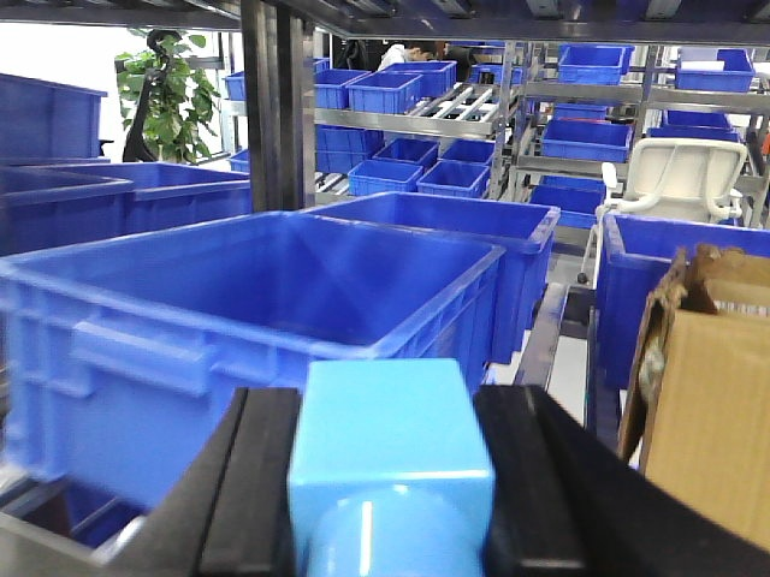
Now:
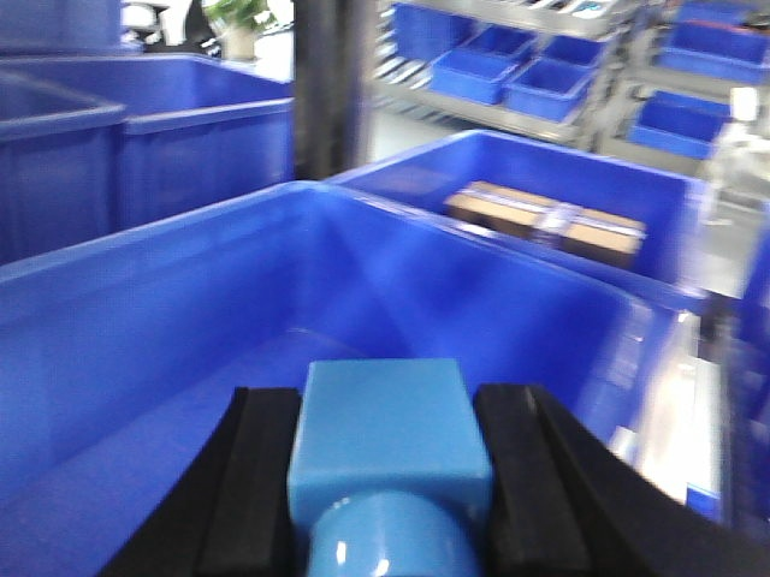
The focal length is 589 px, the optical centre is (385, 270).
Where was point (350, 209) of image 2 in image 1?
[312, 225]
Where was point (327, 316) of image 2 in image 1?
[300, 310]
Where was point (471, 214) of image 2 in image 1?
hidden
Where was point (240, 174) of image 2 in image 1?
hidden
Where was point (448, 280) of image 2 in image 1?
[384, 262]
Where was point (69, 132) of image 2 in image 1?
[97, 197]
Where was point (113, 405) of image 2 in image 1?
hidden
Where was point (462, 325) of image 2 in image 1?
[397, 292]
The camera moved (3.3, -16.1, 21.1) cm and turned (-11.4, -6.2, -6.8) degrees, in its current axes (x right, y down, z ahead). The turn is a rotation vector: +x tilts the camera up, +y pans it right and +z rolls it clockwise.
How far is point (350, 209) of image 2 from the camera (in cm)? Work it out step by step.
Match in image 1: (312, 225)
Lens distortion: small
With the camera's turn undone = (312, 225) rotated by (11.4, 6.2, 6.8) degrees = (388, 100)
Parallax in y = 100 − 209 = -109 px
Pixels from centre = 100 − 270 = -170 px
Depth = (focal length × move down − pixels from centre × move ahead) / parallax = (589 × (-16.1) − (-170) × 21.1) / (-109) = (-9482.9 − (-3587)) / (-109) = -5895.9 / (-109) = 54.1 cm
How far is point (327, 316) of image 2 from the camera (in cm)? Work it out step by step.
Match in image 1: (300, 310)
Lens distortion: small
With the camera's turn undone = (300, 310) rotated by (11.4, 6.2, 6.8) degrees = (367, 186)
Parallax in y = 186 − 316 = -130 px
Pixels from centre = 186 − 270 = -84 px
Depth = (focal length × move down − pixels from centre × move ahead) / parallax = (589 × (-16.1) − (-84) × 21.1) / (-130) = (-9482.9 − (-1772.4)) / (-130) = -7710.5 / (-130) = 59.3 cm
